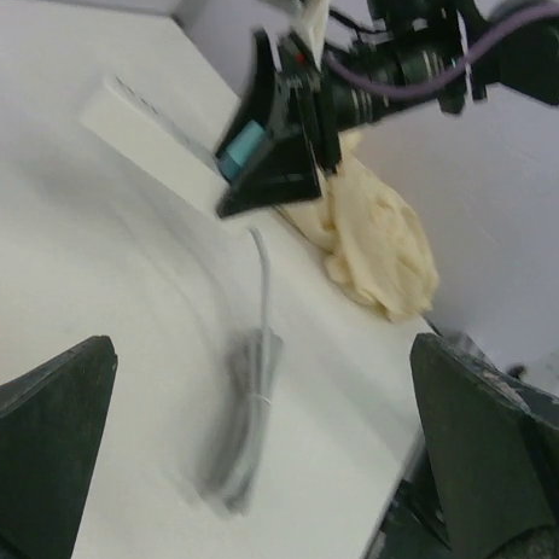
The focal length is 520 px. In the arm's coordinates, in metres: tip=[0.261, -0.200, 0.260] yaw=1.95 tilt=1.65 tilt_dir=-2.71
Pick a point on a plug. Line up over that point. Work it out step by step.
Plug: at (242, 143)
Where the gripper would land: below the image
Gap right in the image ≈ 0.036 m
Gap up in the image ≈ 0.254 m
Image right, in the arm's axes = (cos(yaw), sin(yaw)) = (cos(1.95), sin(1.95)) = (-0.370, 0.929)
Image up, in the arm's axes = (-sin(yaw), cos(yaw)) = (-0.929, -0.370)
Move = gap right × image right + gap up × image up = 0.036 × (-0.370, 0.929) + 0.254 × (-0.929, -0.370) = (-0.249, -0.061) m
Goal = tip + move = (0.261, -0.200) + (-0.249, -0.061) = (0.012, -0.261) m
Length of the move = √((-0.249)² + (-0.061)²) = 0.256 m
Lined up to begin with (within 0.02 m)? 0.256 ≥ 0.02, so no
